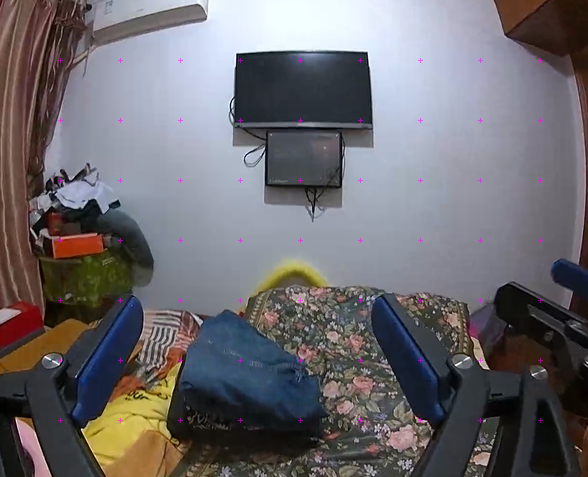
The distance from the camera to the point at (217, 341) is 52.0 centimetres.
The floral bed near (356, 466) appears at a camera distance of 37.9 centimetres.
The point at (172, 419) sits 47.8 centimetres from the camera.
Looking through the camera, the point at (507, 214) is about 157.8 centimetres away.
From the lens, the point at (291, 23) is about 145.4 centimetres away.
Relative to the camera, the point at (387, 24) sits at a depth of 142.6 centimetres.
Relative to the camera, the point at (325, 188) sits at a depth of 161.0 centimetres.
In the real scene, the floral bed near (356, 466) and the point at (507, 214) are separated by 178.8 centimetres, point to point.
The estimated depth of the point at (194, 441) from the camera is 49.0 centimetres.
